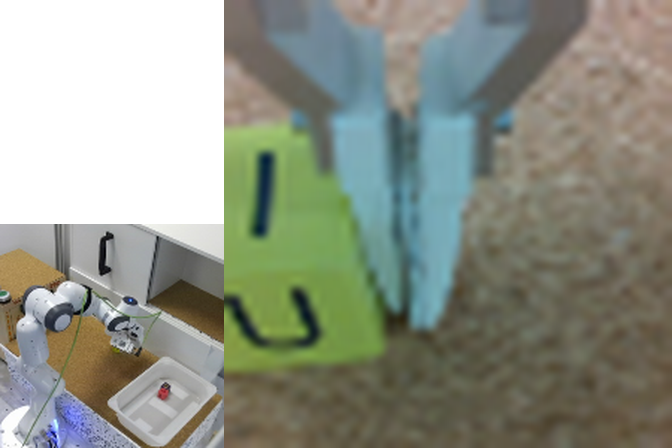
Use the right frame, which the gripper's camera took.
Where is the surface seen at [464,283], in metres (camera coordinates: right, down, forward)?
(0.004, 0.013, 0.188)

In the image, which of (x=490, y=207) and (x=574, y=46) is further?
(x=574, y=46)

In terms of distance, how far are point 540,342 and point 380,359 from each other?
3.2 centimetres

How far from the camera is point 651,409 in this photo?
0.548 feet

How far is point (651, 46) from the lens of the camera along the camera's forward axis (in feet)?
0.74

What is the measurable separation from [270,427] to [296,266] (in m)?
0.03

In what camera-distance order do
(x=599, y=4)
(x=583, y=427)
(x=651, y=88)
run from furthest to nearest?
(x=599, y=4) → (x=651, y=88) → (x=583, y=427)

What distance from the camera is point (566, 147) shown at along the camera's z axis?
208 millimetres

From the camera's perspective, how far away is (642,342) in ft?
0.58

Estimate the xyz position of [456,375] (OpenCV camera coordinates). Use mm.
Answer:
(2, 30, 175)

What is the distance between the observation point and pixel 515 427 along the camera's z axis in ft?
0.55

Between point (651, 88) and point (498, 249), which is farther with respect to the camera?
point (651, 88)

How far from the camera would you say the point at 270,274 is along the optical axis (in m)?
0.17

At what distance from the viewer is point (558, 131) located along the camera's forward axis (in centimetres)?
21.2

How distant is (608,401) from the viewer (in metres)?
0.17

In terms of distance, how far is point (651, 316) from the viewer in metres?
0.18

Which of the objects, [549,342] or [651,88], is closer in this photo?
[549,342]

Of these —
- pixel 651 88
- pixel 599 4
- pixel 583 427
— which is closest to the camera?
pixel 583 427

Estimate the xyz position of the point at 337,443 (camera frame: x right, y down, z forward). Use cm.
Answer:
(-2.1, 4.2, 16.8)

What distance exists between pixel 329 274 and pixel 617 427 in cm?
6.1

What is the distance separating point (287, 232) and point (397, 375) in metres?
0.04

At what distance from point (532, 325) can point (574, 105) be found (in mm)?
62
